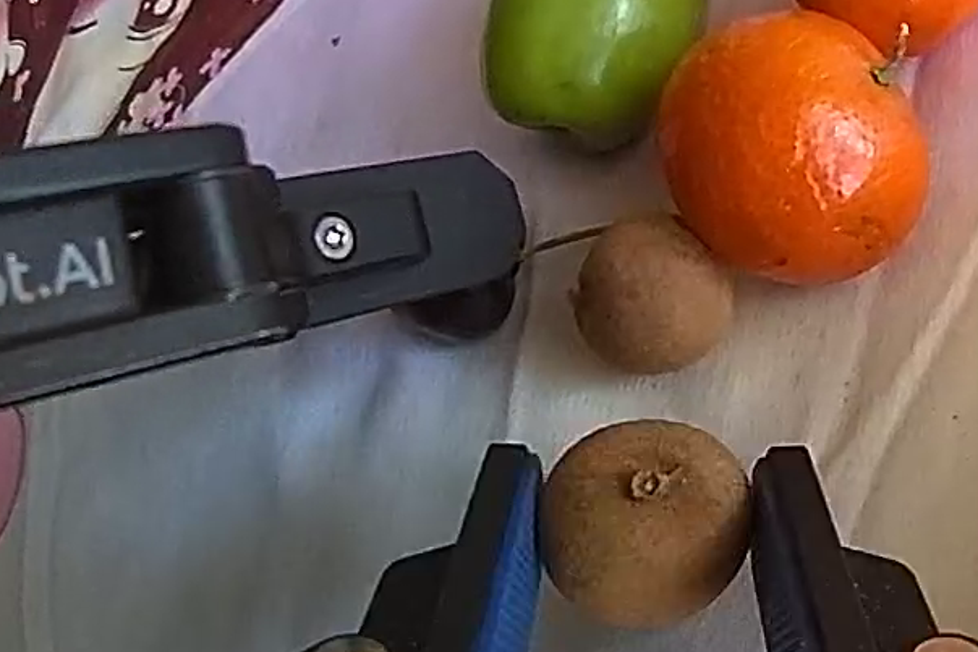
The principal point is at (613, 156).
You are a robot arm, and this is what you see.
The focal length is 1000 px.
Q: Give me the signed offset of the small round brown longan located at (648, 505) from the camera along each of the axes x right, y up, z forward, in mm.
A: (1, -33, 109)
